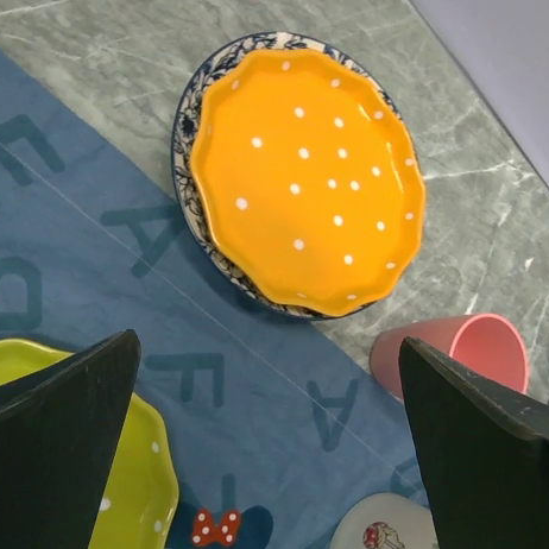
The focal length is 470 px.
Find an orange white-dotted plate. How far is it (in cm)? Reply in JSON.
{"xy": [304, 169], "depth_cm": 34.5}
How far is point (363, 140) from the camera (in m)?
0.373
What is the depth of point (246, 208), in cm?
31.9
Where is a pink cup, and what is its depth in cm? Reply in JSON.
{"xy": [481, 341], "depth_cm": 35.3}
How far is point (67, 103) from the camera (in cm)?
30.9
